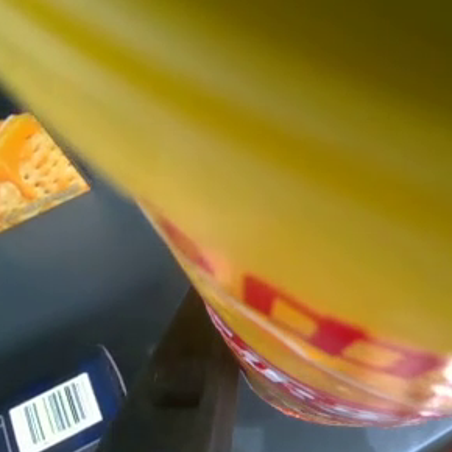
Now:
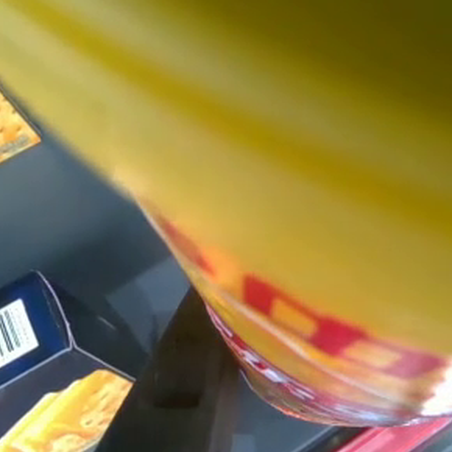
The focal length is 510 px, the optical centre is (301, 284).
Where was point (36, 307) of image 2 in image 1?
[100, 382]
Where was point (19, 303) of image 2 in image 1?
[85, 376]
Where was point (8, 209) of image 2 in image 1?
[57, 254]
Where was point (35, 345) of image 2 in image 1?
[98, 418]
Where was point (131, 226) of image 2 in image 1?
[171, 278]
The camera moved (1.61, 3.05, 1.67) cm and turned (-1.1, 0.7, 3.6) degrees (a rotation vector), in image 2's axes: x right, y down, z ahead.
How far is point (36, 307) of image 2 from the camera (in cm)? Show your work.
In image 1: (100, 382)
Lens distortion: small
Corrected for the turn = (100, 382) rotated by (1.1, -0.7, -3.6) degrees = (100, 385)
Parallax in y = 385 - 307 = 78 px
Pixels from centre = 385 - 284 = 101 px
Depth = (focal length · move down - pixels from centre · move ahead) / parallax = (510 · 3.05 - 101 · 1.67) / 78 = (1555.5 - 168.67) / 78 = 1386.83 / 78 = 17.8 cm
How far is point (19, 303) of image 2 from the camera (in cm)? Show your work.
In image 1: (85, 376)
Lens distortion: small
Corrected for the turn = (85, 376) rotated by (1.1, -0.7, -3.6) degrees = (84, 380)
Parallax in y = 380 - 303 = 77 px
Pixels from centre = 380 - 284 = 96 px
Depth = (focal length · move down - pixels from centre · move ahead) / parallax = (510 · 3.05 - 96 · 1.67) / 77 = (1555.5 - 160.32) / 77 = 1395.18 / 77 = 18.1 cm
